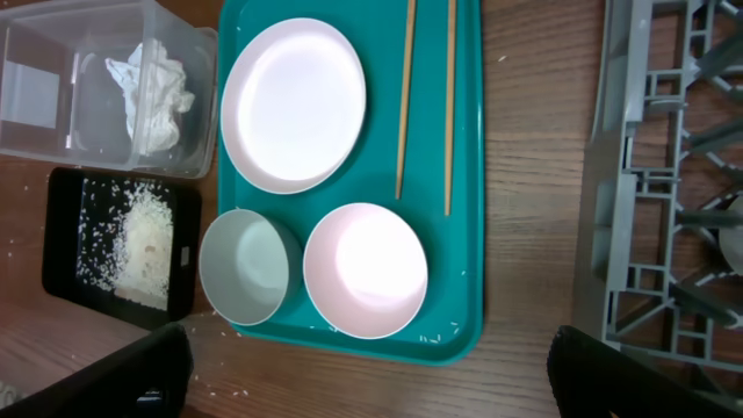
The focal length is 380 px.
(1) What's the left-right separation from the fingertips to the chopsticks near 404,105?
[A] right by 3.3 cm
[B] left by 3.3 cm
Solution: [A] right by 3.3 cm
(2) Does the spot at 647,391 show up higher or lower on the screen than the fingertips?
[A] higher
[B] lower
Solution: [B] lower
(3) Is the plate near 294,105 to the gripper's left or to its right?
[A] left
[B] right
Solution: [A] left
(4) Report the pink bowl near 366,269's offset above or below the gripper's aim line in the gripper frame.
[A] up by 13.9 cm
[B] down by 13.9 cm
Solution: [B] down by 13.9 cm
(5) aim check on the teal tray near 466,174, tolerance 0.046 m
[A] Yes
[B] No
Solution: [B] No
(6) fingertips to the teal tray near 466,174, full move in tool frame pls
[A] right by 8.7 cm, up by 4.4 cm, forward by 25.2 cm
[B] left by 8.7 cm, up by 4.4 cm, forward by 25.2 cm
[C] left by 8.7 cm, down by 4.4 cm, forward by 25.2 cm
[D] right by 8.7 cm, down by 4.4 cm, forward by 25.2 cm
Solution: [D] right by 8.7 cm, down by 4.4 cm, forward by 25.2 cm
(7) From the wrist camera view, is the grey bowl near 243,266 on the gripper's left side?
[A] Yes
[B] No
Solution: [A] Yes
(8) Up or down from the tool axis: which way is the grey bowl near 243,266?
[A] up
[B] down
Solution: [B] down
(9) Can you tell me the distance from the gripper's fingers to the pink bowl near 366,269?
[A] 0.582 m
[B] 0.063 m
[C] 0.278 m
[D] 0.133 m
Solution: [C] 0.278 m
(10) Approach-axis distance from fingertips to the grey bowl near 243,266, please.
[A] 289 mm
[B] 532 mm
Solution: [A] 289 mm
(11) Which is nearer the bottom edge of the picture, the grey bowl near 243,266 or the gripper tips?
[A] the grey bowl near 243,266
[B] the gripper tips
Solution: [B] the gripper tips
